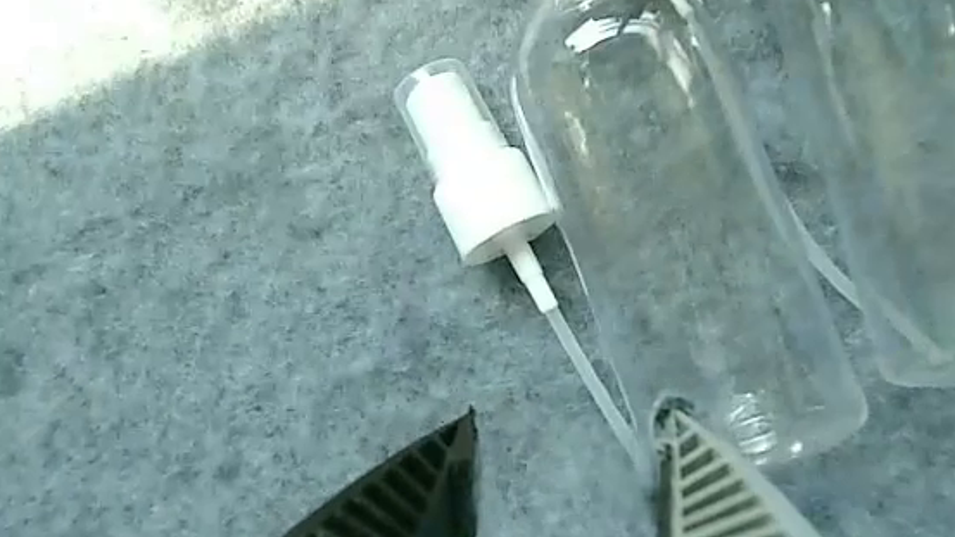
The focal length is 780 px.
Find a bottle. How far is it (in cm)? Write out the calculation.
Position in the image: (708, 304)
Edges: (563, 230), (761, 151)
Apparent span = sqrt((761 - 563)**2 + (230 - 151)**2) = 213 px
Real span ~ 4.6 cm
Distance from the camera = focal length * real span / apparent span = 780 * 4.6 / 213 = 16.8 cm
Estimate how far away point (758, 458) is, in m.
0.169
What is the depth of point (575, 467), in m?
0.177
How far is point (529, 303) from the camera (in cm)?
17.8
